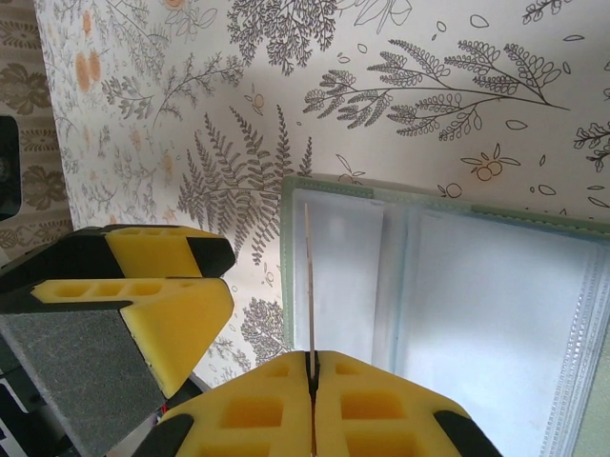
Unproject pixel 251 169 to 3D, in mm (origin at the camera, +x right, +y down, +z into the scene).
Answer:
(-34, -35, 225)

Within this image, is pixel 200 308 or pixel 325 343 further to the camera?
pixel 325 343

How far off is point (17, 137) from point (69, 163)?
0.392m

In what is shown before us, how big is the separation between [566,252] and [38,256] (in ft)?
0.680

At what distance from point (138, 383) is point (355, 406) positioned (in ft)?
0.265

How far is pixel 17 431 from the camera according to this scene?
120 mm

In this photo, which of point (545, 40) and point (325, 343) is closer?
point (545, 40)

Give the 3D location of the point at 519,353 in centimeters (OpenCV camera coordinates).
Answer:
(7.8, 4.6, 13.5)

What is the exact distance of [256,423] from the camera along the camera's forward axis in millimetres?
72

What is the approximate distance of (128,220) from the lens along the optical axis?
38.5cm

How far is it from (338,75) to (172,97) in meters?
0.158

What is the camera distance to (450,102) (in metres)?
0.136

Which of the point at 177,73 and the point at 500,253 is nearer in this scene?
the point at 500,253

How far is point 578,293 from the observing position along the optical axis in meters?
0.120

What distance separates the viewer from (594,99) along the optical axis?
4.22 inches

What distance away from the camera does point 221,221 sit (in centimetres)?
26.0

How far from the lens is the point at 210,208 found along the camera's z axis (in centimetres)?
26.7
